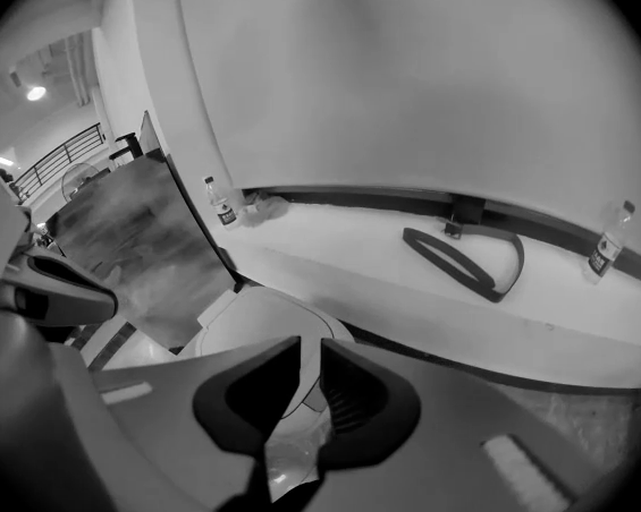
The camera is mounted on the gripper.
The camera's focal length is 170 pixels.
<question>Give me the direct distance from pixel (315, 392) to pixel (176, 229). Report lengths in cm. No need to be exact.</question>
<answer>~76cm</answer>
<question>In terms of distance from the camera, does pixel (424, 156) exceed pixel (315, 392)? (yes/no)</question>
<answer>yes</answer>
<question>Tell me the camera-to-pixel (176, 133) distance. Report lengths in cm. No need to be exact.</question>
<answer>~46cm</answer>
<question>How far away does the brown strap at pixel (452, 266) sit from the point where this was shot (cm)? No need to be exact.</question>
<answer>~31cm</answer>
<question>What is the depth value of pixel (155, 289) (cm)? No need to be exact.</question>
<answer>~54cm</answer>
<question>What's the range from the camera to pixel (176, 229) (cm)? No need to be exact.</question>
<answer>~58cm</answer>
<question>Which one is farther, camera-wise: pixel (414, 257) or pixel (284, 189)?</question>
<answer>pixel (284, 189)</answer>
